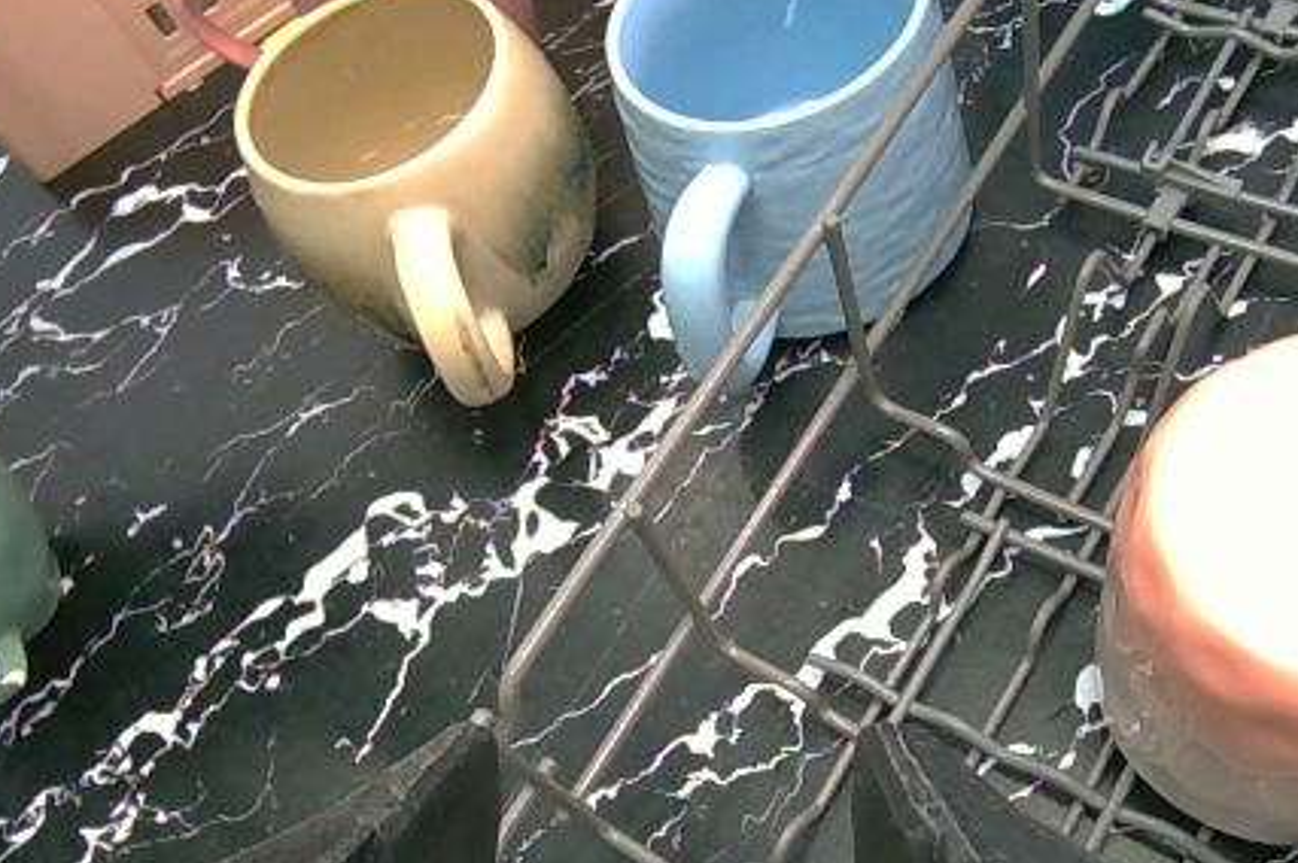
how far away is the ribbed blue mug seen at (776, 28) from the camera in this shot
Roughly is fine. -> 36cm.
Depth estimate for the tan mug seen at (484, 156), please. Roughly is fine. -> 33cm.
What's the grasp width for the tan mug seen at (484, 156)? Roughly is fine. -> 11cm.
